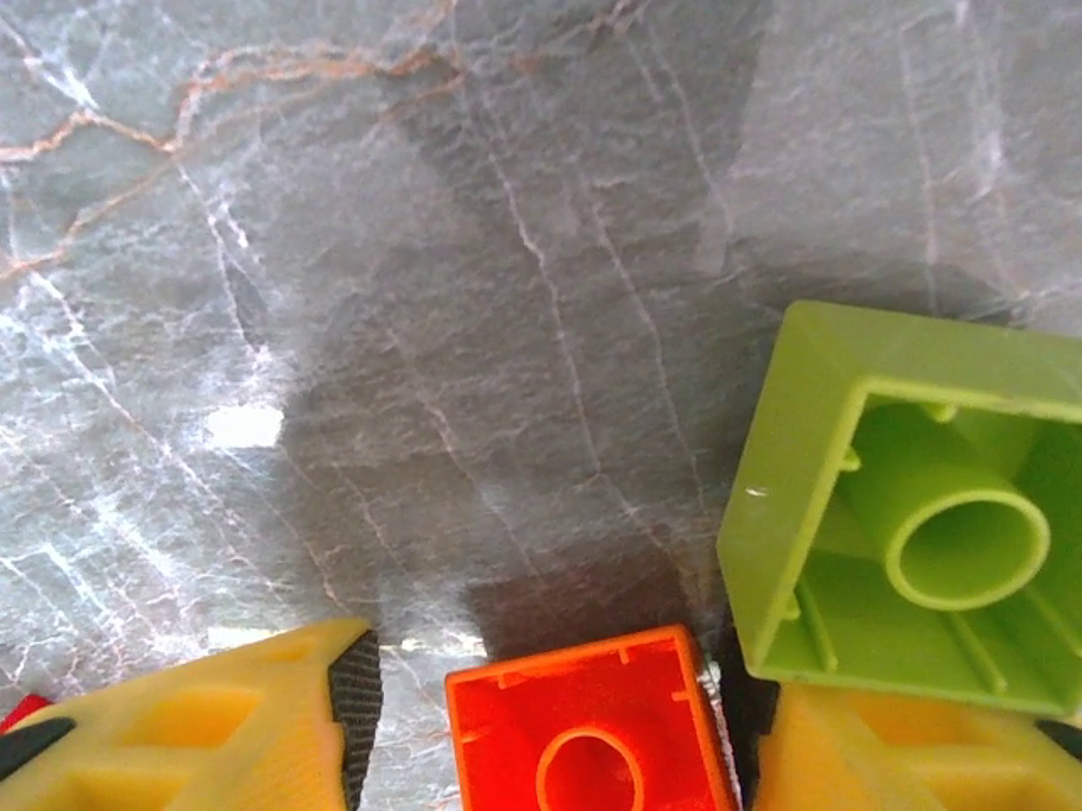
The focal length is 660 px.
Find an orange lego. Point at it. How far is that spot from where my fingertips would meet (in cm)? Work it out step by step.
Where the fingertips would meet: at (550, 648), depth ≈ 9.3 cm
Orange lego: at (599, 725), depth ≈ 8.2 cm
Ahead = object depth − fingertip depth = 8.2 − 9.3 = -1.1 cm
Right of the fingertips ≈ 0.6 cm
Down from the fingertips ≈ 0.6 cm
Distance = √(ahead² + right² + down²) = √((-1.1)² + 0.6² + 0.6²) = 1.4 cm
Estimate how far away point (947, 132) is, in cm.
6.2
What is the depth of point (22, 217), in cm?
7.1
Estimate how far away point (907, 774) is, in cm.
5.5
